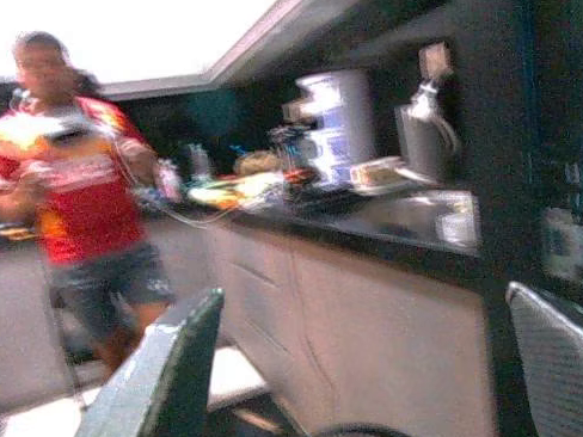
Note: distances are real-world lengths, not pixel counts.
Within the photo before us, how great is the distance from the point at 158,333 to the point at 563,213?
0.437m

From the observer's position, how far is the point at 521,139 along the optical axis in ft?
1.427

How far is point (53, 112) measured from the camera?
135.3cm

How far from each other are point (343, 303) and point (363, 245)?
187 millimetres

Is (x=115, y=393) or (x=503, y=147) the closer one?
(x=115, y=393)

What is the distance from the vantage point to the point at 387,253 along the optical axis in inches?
34.14

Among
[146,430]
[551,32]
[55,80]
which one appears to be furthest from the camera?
[55,80]

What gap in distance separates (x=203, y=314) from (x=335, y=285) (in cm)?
99.3

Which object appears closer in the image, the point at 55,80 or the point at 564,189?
the point at 564,189

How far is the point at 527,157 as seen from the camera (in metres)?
0.436

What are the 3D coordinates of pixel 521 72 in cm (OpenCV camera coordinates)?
(20.0, -12.7, 42.3)

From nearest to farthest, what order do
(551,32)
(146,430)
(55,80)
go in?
(146,430) < (551,32) < (55,80)

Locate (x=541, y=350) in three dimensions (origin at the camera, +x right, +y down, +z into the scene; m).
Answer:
(0.049, 0.026, 0.092)

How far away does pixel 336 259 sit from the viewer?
104.3 centimetres

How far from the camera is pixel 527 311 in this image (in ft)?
0.312

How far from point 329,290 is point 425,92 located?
1.604ft

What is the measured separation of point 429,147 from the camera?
1119 millimetres

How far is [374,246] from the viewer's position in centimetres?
89.2

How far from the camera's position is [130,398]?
3.00 inches

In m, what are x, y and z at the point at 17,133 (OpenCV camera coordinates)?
(-0.734, -0.228, 1.341)

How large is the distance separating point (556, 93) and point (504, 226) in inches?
5.14

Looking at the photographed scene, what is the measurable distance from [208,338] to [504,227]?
0.449m

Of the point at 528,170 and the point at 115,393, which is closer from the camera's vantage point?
the point at 115,393
